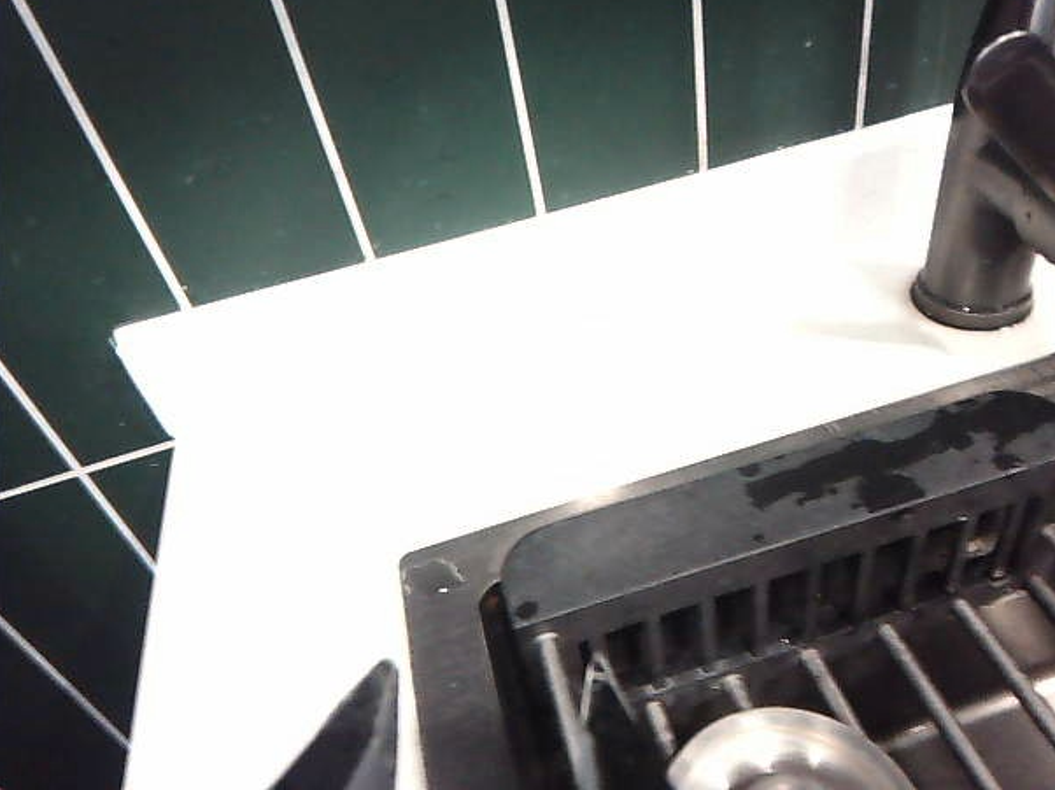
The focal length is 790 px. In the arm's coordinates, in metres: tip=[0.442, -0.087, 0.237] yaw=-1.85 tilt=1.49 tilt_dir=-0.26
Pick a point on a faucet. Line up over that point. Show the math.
Faucet: at (1041, 158)
Going straight down, the gripper lands: below the picture
Gap right in the picture ≈ 0.140 m
Gap up in the picture ≈ 0.163 m
Picture right, in the arm's axes = (cos(yaw), sin(yaw)) = (cos(-1.85), sin(-1.85)) = (-0.276, -0.961)
Picture up, in the arm's axes = (-sin(yaw), cos(yaw)) = (0.961, -0.276)
Move = gap right × picture right + gap up × picture up = 0.140 × (-0.276, -0.961) + 0.163 × (0.961, -0.276) = (0.118, -0.180) m
New position = tip + move = (0.442, -0.087) + (0.118, -0.180) = (0.560, -0.267) m
Distance to move = √(0.118² + (-0.180)²) = 0.215 m
Lined up to begin with (within 0.02 m)? 0.215 ≥ 0.02, so no
